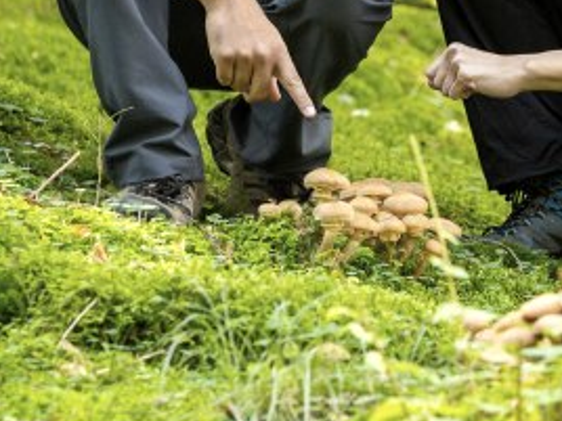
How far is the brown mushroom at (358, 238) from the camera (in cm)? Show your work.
Edges: (358, 212), (341, 262)
Actual span ~ 13.7 cm
Span in the image = sqrt((358 - 341)**2 + (262 - 212)**2) = 53 px
Focal length ~ 1570 px
Depth = focal length * actual span / span in the image = 1570 * 13.7 / 53 = 405.8 cm
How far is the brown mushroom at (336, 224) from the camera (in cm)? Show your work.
Edges: (329, 201), (329, 251)
Actual span ~ 12.9 cm
Span in the image = 251 - 201 = 50 px
Depth = focal length * actual span / span in the image = 1570 * 12.9 / 50 = 405.1 cm
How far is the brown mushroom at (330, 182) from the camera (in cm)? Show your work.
Edges: (303, 184), (351, 184)
Actual span ~ 12.9 cm
Span in the image = 351 - 303 = 48 px
Depth = focal length * actual span / span in the image = 1570 * 12.9 / 48 = 421.9 cm
